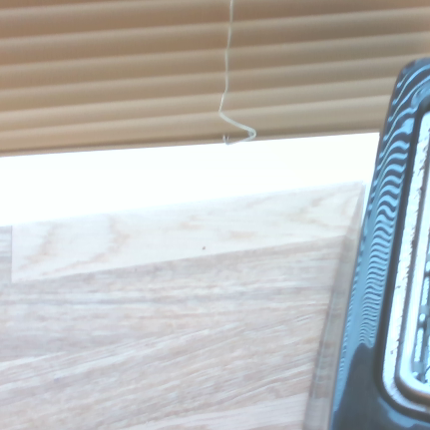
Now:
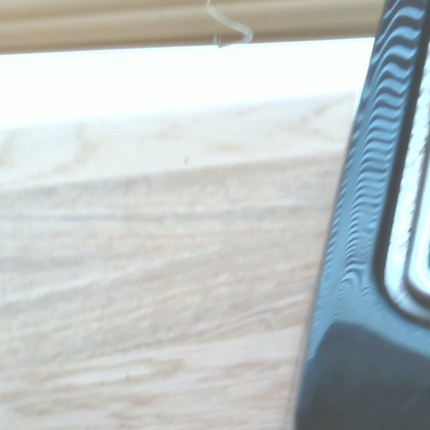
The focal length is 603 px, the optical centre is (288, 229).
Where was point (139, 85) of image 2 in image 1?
[161, 182]
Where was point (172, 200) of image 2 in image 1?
[192, 283]
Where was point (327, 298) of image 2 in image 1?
[341, 395]
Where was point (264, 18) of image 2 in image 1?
[267, 123]
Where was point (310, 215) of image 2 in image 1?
[311, 294]
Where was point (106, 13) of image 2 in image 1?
[133, 122]
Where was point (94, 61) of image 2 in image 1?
[122, 161]
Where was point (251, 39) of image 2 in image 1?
[255, 137]
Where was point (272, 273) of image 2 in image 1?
[280, 347]
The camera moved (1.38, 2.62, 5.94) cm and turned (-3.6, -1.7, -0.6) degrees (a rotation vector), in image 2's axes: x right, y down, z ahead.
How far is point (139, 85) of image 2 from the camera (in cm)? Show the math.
Match in image 1: (161, 182)
Lens distortion: small
Corrected for the turn = (161, 182) rotated by (3.6, 1.7, 0.6) degrees = (179, 143)
Parallax in y = 143 - 85 = 58 px
Pixels from centre = 143 - 229 = -86 px
Depth = (focal length * move down - pixels from centre * move ahead) / parallax = (603 * 2.62 - (-86) * 5.94) / 58 = (1579.86 - (-510.84)) / 58 = 2090.7 / 58 = 36.0 cm
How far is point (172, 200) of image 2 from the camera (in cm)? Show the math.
Match in image 1: (192, 283)
Lens distortion: small
Corrected for the turn = (192, 283) rotated by (3.6, 1.7, 0.6) degrees = (210, 244)
Parallax in y = 244 - 200 = 44 px
Pixels from centre = 244 - 229 = 15 px
Depth = (focal length * move down - pixels from centre * move ahead) / parallax = (603 * 2.62 - 15 * 5.94) / 44 = (1579.86 - 89.1) / 44 = 1490.76 / 44 = 33.9 cm
